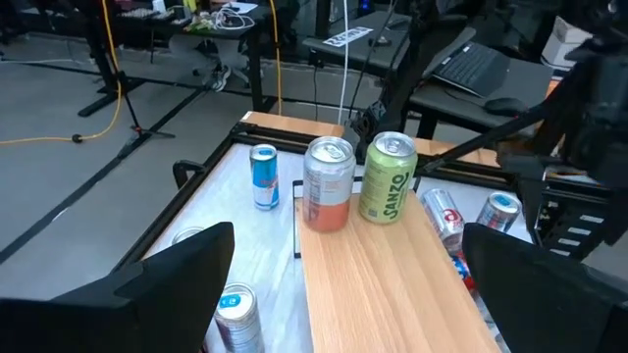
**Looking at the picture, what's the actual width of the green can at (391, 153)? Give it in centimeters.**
5.9 cm

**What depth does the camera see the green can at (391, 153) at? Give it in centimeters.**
39.1 cm

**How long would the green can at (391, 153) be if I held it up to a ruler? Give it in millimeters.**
128 mm

